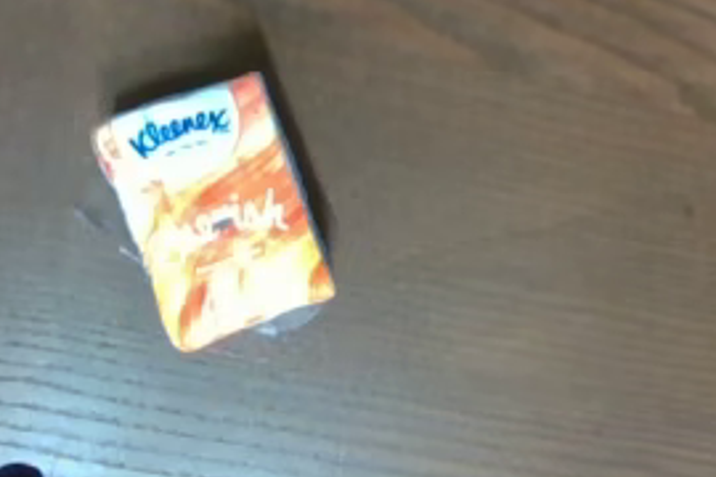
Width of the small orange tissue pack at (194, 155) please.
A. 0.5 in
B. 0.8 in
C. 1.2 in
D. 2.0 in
D
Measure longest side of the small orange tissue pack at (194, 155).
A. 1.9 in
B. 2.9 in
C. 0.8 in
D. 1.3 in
B
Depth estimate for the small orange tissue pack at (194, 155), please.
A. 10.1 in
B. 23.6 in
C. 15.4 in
A
